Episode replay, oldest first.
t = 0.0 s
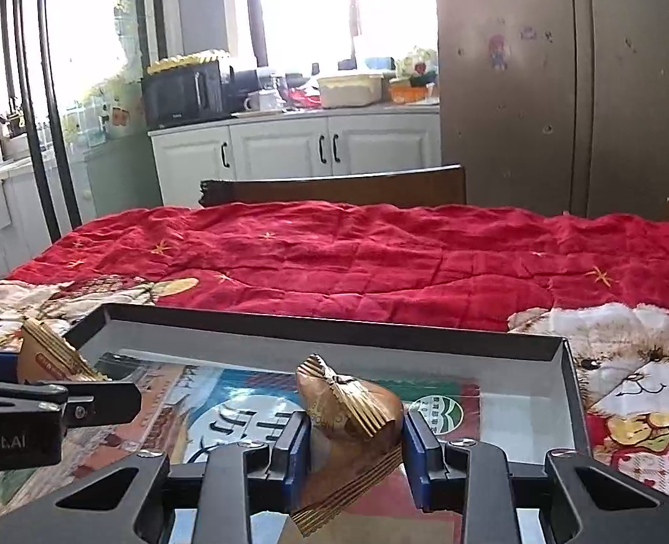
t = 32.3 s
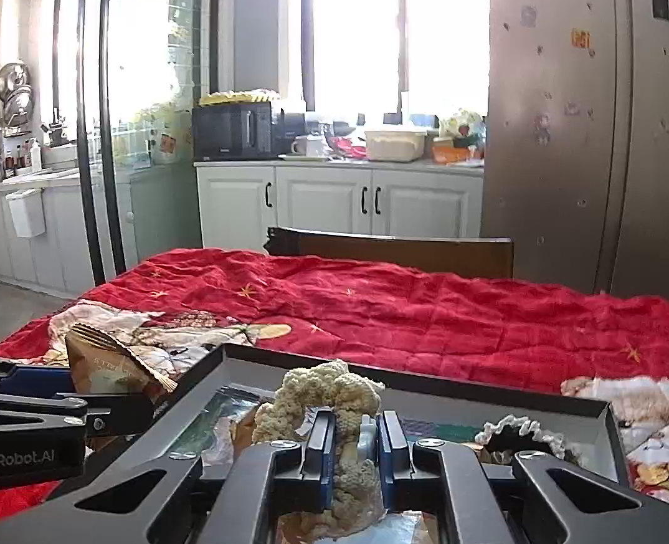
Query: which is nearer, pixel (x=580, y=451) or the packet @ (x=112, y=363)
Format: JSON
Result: {"estimate": "packet @ (x=112, y=363)"}
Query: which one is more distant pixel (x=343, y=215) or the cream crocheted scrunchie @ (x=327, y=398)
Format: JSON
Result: {"estimate": "pixel (x=343, y=215)"}
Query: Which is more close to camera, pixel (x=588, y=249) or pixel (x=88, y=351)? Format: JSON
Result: {"estimate": "pixel (x=88, y=351)"}
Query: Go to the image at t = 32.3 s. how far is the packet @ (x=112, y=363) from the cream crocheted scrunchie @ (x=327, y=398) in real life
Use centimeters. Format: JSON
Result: {"estimate_cm": 11.0}
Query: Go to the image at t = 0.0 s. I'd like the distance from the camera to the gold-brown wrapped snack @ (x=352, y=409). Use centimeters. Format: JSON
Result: {"estimate_cm": 12.4}
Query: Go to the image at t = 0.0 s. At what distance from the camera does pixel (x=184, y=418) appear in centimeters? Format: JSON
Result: {"estimate_cm": 25.1}
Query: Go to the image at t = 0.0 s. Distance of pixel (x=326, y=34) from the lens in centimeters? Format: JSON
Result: {"estimate_cm": 207.0}
